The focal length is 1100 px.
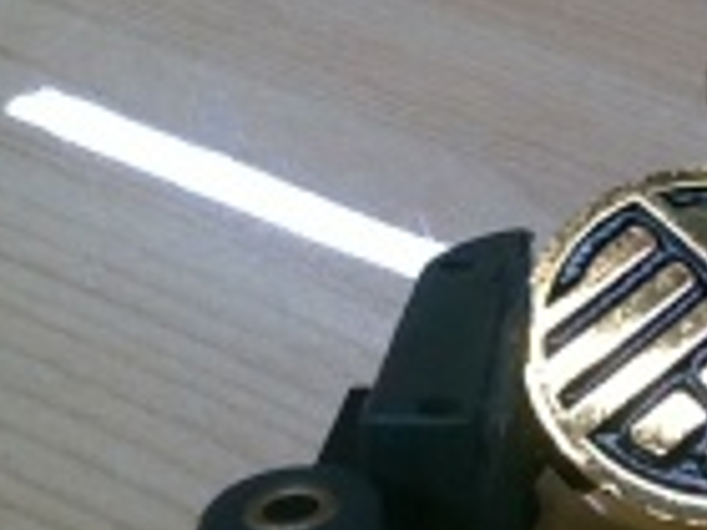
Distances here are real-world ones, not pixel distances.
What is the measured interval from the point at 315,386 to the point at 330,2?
5.6 centimetres

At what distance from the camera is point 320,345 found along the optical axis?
0.411ft

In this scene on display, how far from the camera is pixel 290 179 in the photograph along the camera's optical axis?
0.453 feet

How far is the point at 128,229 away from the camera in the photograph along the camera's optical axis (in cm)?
13.9

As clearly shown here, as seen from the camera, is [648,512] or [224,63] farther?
[224,63]

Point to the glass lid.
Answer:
(174, 17)

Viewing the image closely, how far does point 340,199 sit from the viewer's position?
0.442 ft

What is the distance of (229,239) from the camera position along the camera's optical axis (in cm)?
13.5

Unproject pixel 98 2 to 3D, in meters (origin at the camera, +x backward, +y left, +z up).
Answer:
(-0.159, 0.033, 0.036)

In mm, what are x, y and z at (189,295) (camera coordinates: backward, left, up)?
(-132, 18, -3)

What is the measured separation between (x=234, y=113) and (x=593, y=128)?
4.5cm

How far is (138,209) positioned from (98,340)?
17mm

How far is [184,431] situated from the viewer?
0.406 ft

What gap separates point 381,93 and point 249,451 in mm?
49

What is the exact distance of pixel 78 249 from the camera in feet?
0.454

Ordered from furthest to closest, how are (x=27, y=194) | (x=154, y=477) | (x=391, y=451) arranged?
1. (x=27, y=194)
2. (x=154, y=477)
3. (x=391, y=451)

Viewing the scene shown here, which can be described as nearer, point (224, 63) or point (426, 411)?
point (426, 411)

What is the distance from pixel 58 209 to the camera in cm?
14.2
